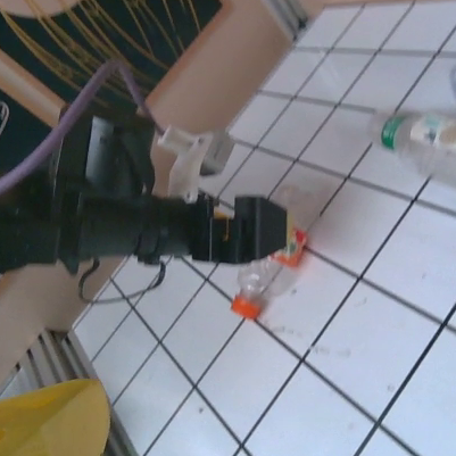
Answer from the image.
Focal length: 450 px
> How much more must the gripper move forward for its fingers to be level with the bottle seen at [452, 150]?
Around 326 mm.
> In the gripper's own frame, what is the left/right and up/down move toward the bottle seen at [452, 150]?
Right by 153 mm, then down by 39 mm.
